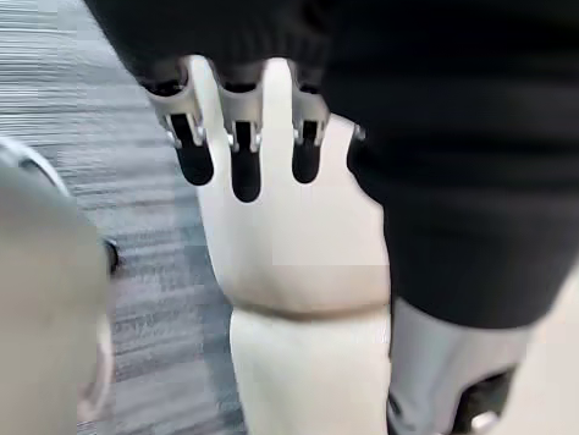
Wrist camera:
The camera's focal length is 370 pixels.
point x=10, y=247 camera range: 17.9 cm
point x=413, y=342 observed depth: 7.6 cm
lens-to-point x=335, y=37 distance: 6.6 cm
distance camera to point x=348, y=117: 6.8 cm
